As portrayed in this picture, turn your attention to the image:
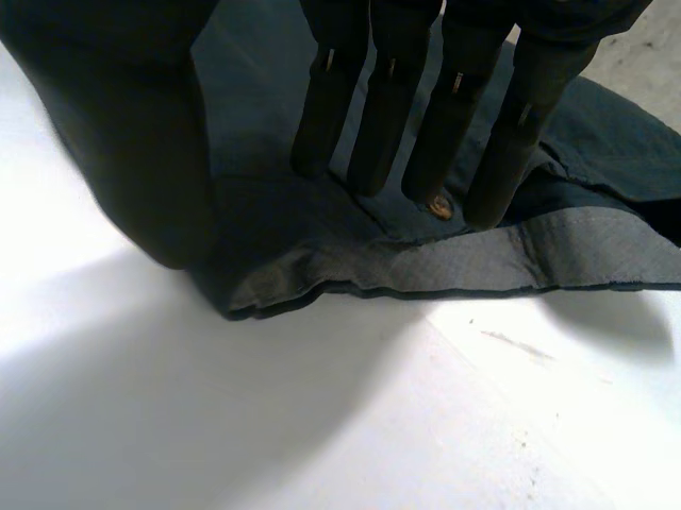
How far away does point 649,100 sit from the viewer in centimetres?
53.5

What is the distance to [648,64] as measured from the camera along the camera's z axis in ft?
1.73
